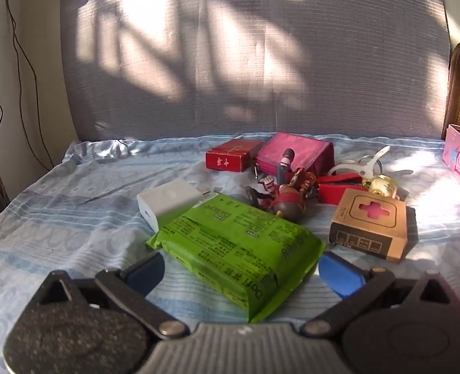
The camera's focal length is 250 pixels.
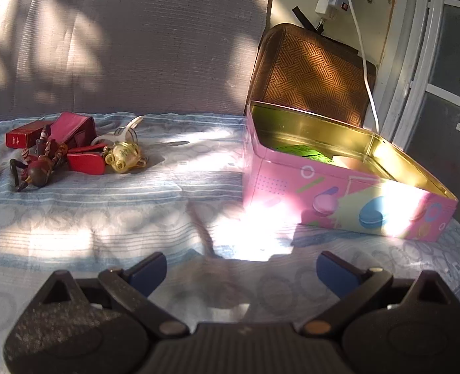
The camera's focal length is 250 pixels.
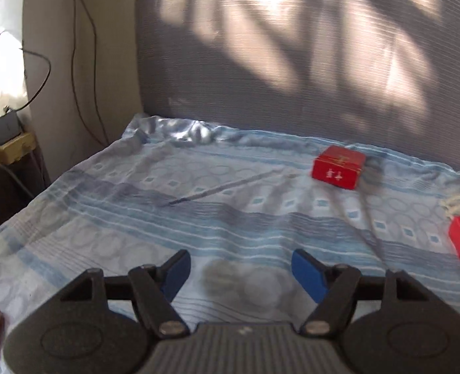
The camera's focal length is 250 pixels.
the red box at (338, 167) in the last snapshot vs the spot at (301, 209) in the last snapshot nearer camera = spot at (301, 209) in the last snapshot
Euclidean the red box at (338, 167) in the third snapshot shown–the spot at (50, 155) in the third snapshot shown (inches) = 20.2
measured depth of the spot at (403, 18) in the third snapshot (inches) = 8.6
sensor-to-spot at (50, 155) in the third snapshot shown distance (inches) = 15.8
